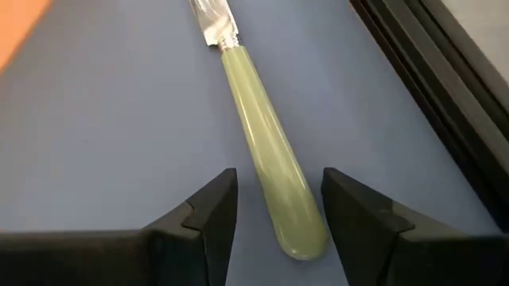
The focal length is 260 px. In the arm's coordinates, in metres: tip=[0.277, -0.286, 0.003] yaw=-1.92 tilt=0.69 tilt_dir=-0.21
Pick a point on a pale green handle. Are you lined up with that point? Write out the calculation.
Pale green handle: at (270, 151)
Spot straight below the gripper: (277, 185)
Error right in the image ≈ -0.003 m
Error up in the image ≈ 0.014 m
Image right, in the arm's axes = (cos(yaw), sin(yaw)) = (cos(-1.92), sin(-1.92)) = (-0.342, -0.940)
Image up, in the arm's axes = (-sin(yaw), cos(yaw)) = (0.940, -0.342)
Move = error right * image right + error up * image up = -0.003 * (-0.342, -0.940) + 0.014 * (0.940, -0.342) = (0.014, -0.002) m
Target = tip + move = (0.277, -0.286) + (0.014, -0.002) = (0.291, -0.288) m
Distance to move = sqrt(0.014^2 + (-0.002)^2) = 0.014 m
Lined up (within 0.02 m)? 0.014 < 0.02, so yes
